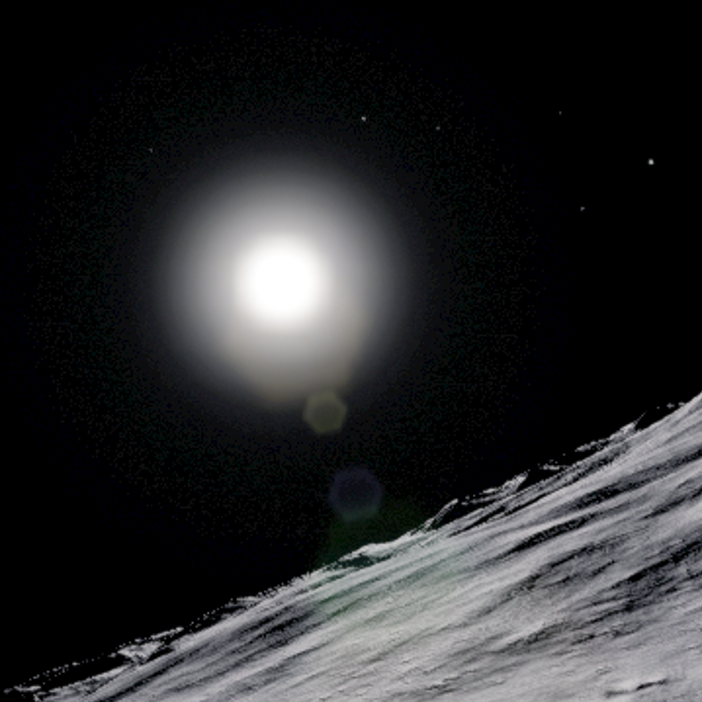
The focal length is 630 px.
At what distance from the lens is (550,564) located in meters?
51.2

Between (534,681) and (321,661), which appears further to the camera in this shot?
(321,661)

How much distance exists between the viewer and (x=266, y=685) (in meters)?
52.7

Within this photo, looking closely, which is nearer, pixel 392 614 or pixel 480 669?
pixel 480 669

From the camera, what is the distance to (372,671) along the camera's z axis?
40.0 metres

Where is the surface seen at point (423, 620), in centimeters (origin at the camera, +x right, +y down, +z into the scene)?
(628, 2381, 5122)

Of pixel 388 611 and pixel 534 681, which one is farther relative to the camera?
pixel 388 611

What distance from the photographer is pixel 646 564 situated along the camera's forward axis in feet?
127

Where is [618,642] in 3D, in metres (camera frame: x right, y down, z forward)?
(12.15, 13.42, 26.78)

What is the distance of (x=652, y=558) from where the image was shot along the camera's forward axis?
129 ft

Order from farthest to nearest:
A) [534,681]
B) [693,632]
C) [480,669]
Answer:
[480,669] > [534,681] > [693,632]

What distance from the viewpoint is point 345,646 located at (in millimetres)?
56465

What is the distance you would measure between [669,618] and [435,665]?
13808 mm

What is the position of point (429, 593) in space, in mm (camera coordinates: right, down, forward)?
(8687, 27492, 66122)

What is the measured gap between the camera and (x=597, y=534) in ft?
184

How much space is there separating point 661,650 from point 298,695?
92.3ft

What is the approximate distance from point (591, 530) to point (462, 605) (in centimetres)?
1754

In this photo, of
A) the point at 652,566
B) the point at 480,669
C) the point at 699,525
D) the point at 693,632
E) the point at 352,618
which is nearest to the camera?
the point at 693,632

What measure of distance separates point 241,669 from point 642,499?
51015 millimetres

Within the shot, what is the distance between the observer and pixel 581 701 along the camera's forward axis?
71.9 feet

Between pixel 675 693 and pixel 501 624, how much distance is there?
2016 cm

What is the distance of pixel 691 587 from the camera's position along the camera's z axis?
1205 inches

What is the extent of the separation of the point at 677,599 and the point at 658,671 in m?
9.18
